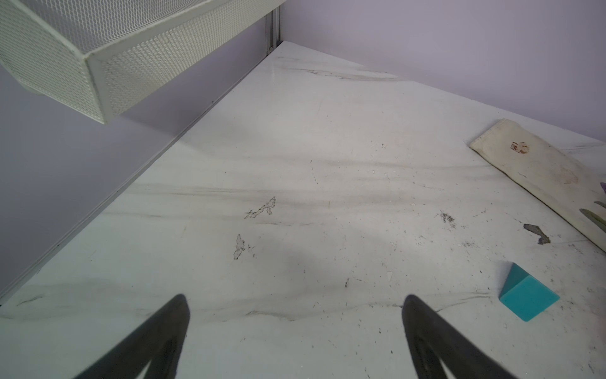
Input: Between point 392,171 and point 498,100, which is further from where the shot was taken? Answer in a sentence.
Output: Point 498,100 is the farther one.
Input: How far away from the viewer does point 525,42 sit? Answer in a sentence.
Output: The depth is 379 mm.
Input: So which is further, point 503,16 or point 67,70? Answer in a sentence.
Output: Point 503,16 is further.
Input: Tell me how far into the scene point 125,312 sits, measured from the camera. Tell me briefly.
Output: About 211 mm from the camera.
Input: How far is point 125,312 from point 525,42? Tell me briefly.
Output: 697 mm
Input: I want to know how far point 101,92 is from the camera. Tell me briefly.
Output: About 134 mm from the camera.
